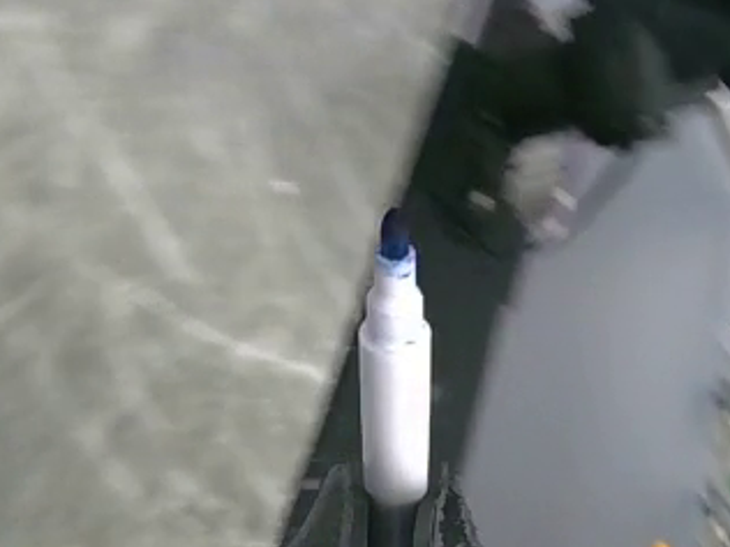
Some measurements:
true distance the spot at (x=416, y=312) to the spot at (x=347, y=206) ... 39.5 cm
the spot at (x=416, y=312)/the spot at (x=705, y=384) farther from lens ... The spot at (x=705, y=384)
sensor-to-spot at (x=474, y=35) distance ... 62.1 cm
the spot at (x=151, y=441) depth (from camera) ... 38.8 cm
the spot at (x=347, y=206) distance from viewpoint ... 50.3 cm
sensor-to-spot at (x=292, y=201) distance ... 47.2 cm
